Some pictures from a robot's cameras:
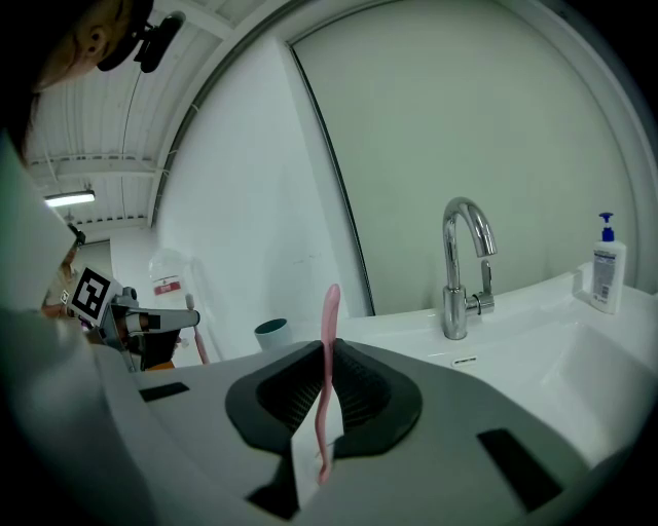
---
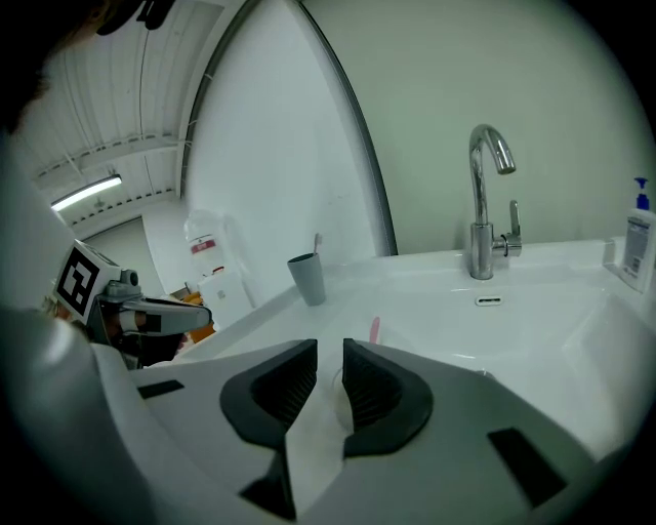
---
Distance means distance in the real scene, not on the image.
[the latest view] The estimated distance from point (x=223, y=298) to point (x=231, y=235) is 49.1 cm.
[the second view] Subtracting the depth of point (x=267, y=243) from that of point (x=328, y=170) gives -34.7 cm.
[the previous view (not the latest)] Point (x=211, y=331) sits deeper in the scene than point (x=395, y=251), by 53.8 cm.
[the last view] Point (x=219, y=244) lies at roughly 108.2 cm from the camera.
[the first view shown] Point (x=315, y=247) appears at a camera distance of 42.8 cm.
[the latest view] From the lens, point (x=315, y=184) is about 46.8 cm away.
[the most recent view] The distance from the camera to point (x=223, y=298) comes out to 102.4 cm.
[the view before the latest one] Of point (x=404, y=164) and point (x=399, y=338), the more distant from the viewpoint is point (x=404, y=164).
